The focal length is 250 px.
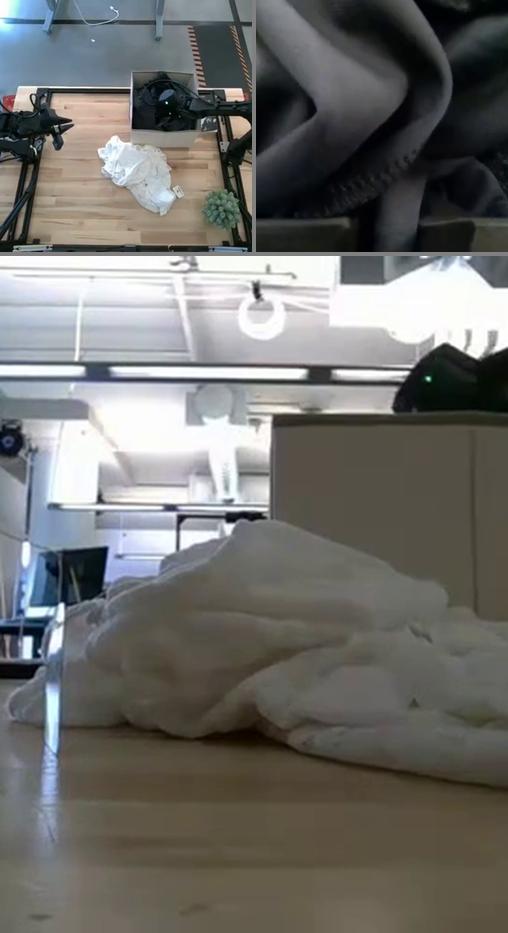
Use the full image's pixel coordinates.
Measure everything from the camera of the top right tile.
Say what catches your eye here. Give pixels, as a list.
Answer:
- black garment (326, 99)

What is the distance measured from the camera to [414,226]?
6.0cm

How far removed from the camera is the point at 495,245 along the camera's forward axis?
0.037 m

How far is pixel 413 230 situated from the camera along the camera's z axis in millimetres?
60

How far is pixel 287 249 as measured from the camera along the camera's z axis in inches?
1.31

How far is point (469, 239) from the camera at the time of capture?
0.038 metres
